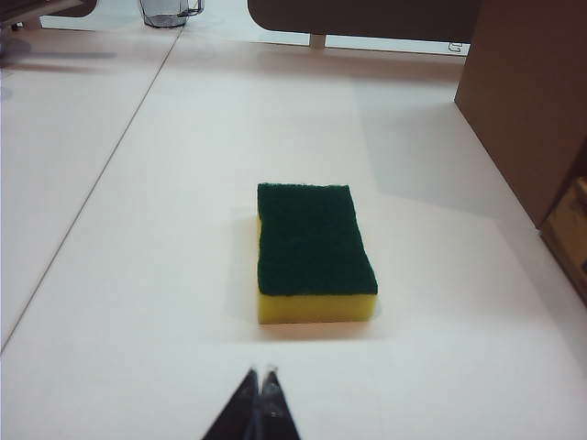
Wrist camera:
Query: How broad is the sponge? Round it.
Result: roughly 0.07 m
Query: Let me know the depth of the sponge. Round it.
Result: roughly 0.24 m
